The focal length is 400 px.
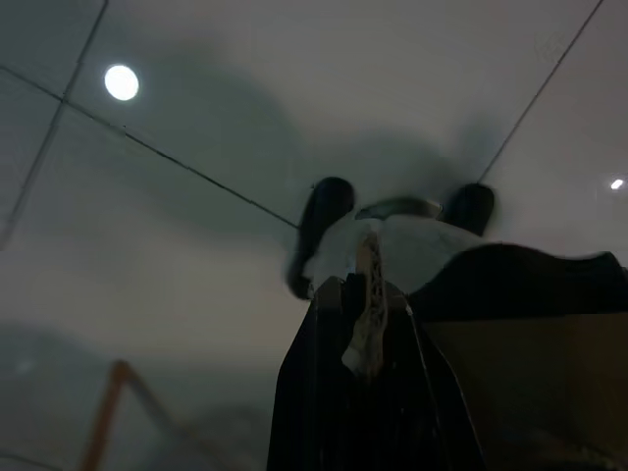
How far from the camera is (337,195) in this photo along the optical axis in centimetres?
63.0

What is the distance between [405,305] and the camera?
82 millimetres

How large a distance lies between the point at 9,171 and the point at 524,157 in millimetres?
811

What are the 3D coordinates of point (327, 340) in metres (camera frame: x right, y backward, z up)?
(0.002, -0.075, -0.021)

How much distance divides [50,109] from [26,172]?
10.6 centimetres

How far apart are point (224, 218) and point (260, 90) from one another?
202 millimetres

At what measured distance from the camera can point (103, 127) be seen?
585 millimetres

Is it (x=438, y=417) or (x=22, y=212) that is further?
(x=22, y=212)

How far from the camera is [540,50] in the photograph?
0.617m

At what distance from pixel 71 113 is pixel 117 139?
7.2 centimetres

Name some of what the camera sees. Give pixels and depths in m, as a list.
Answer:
- pale scrap (367, 324): 0.078 m

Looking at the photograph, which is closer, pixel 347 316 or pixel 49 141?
pixel 347 316

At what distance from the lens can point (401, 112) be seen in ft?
2.014

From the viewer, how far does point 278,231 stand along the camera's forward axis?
25.31 inches

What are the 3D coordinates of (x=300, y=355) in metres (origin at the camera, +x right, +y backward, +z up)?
(-0.003, -0.076, -0.024)

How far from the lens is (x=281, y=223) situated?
0.641 m

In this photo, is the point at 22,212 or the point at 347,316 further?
the point at 22,212

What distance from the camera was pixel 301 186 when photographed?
63.3 cm
